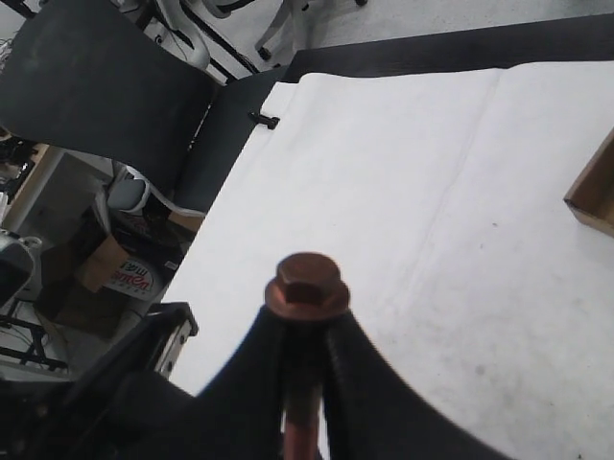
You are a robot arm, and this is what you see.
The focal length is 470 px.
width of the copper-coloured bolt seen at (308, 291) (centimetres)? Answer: For the copper-coloured bolt seen at (308, 291), the width is 1.9 cm.
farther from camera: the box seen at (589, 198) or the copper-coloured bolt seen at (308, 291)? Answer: Of the pair the box seen at (589, 198) and the copper-coloured bolt seen at (308, 291), the one farther out is the box.
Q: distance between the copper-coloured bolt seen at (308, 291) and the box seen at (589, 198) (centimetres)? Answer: The direct distance between the copper-coloured bolt seen at (308, 291) and the box seen at (589, 198) works out to 35.2 cm.
